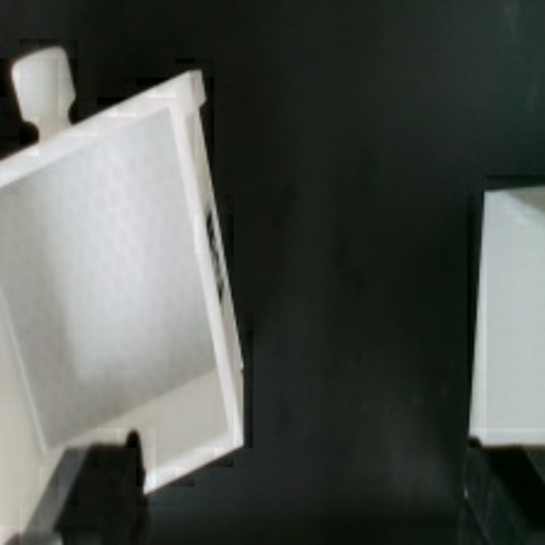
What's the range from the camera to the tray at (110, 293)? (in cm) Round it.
Approx. 18 centimetres.
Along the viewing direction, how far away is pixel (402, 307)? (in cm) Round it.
Approx. 20 centimetres.
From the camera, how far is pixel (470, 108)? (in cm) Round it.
Approx. 19 centimetres.
